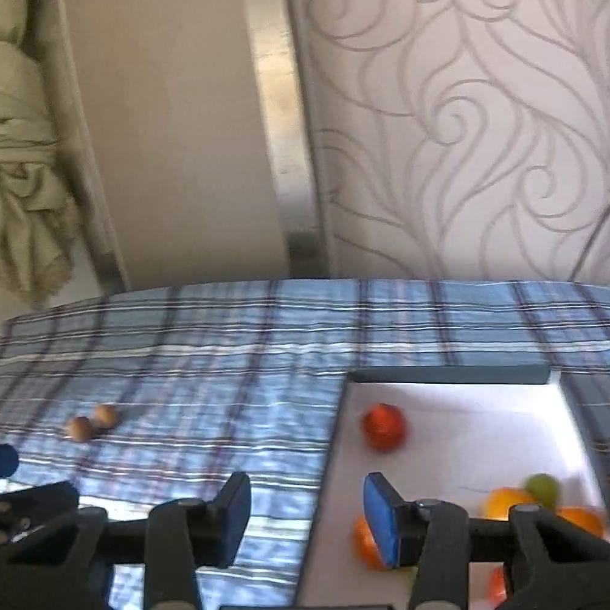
With pixel x increasing to the right, is the image centre's x minus the white tray at (476, 439)'s x-coordinate negative or positive?
Negative
Which side of the green fruit at (540, 486) is the inner side, facing the red fruit at (385, 425), in the image, right or left?
Left
Suppose the robot spins its wrist half a turn around the camera's viewing axis. Would the red fruit at (385, 425) then appear left or right of the green fruit at (540, 486)?
Right
If a pan meant to centre the white tray at (476, 439) went the right way but far too far, which edge of the view would the white tray at (476, 439) drift toward, right or left?
Left
